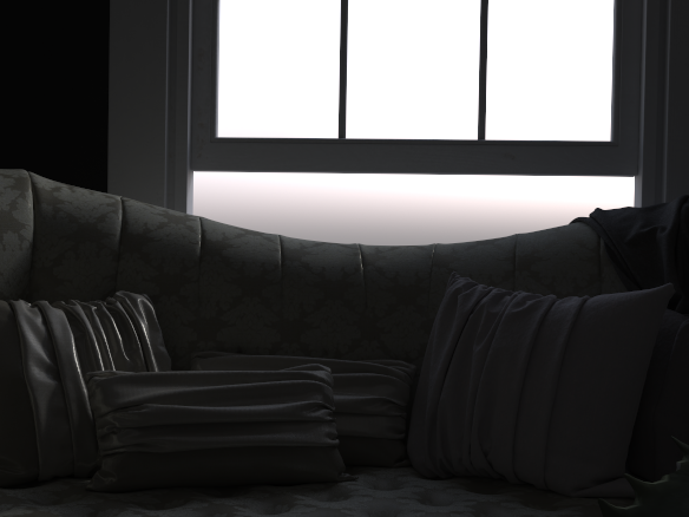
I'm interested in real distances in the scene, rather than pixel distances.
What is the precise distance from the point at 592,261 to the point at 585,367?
472 mm

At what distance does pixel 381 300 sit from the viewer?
260 centimetres

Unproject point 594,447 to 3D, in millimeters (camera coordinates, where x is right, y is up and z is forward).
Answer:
(505, -383, 2125)

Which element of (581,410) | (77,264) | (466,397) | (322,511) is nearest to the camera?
(322,511)

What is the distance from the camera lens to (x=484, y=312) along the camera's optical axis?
2.34 meters

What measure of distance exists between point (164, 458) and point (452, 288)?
0.80m

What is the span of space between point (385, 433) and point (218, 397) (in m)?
0.41

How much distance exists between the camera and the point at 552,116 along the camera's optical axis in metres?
3.21

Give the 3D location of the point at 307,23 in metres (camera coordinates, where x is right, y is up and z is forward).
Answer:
(-0.12, 0.73, 3.25)

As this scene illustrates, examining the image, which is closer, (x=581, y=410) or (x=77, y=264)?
(x=581, y=410)

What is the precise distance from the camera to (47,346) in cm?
225

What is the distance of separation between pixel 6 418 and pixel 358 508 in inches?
29.4

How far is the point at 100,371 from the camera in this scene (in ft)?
7.19

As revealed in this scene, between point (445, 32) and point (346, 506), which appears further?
point (445, 32)

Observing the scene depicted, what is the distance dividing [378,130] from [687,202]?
99cm

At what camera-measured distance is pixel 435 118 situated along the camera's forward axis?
10.6 feet

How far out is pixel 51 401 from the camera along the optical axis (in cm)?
217

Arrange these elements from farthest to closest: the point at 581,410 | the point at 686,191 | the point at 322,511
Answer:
the point at 686,191 → the point at 581,410 → the point at 322,511

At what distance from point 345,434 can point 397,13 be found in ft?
4.82

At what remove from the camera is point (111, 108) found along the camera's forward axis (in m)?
3.17

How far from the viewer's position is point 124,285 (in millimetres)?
2585

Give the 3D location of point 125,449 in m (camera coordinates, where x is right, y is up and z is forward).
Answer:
(-0.43, -0.38, 2.05)

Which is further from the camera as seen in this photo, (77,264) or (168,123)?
(168,123)
